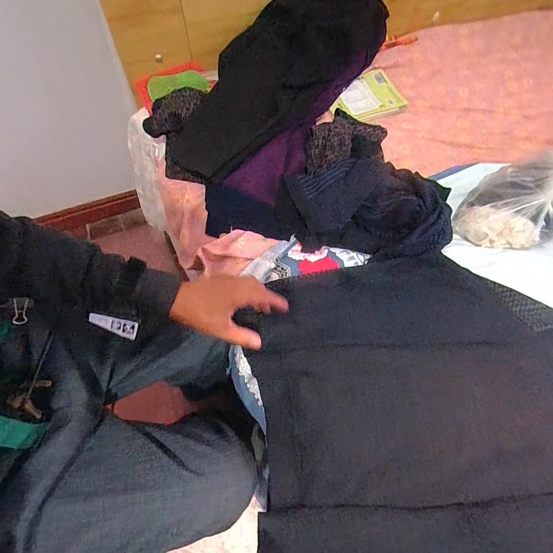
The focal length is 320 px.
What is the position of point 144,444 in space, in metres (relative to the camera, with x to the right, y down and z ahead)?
(-0.181, 0.231, 0.443)

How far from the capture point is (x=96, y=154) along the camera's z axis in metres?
1.10

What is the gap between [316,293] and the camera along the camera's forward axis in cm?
58.8

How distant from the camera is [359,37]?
654 millimetres

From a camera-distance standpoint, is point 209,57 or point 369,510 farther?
point 209,57

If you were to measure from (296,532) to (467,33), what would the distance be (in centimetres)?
121.5

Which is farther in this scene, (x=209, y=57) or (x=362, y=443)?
(x=209, y=57)

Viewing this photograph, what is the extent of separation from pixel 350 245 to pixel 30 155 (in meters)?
1.09

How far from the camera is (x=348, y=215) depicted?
624mm

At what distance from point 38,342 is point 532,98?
4.016 ft

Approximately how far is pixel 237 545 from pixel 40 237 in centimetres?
86.3

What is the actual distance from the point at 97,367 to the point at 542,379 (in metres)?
0.69

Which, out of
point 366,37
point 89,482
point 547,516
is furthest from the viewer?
point 366,37

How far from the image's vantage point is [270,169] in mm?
615

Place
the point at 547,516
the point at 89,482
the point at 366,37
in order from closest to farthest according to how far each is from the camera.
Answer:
1. the point at 89,482
2. the point at 547,516
3. the point at 366,37

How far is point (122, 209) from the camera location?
1170mm

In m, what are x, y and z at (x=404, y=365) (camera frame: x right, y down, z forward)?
(0.207, 0.143, 0.520)

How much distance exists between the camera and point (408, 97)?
781 millimetres

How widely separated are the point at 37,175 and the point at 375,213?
3.742 ft

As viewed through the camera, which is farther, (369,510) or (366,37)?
(366,37)

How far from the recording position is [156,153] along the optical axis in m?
0.78

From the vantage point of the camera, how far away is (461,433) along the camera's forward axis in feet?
1.63

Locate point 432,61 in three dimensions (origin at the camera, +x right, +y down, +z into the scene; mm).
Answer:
(402, -557, 833)
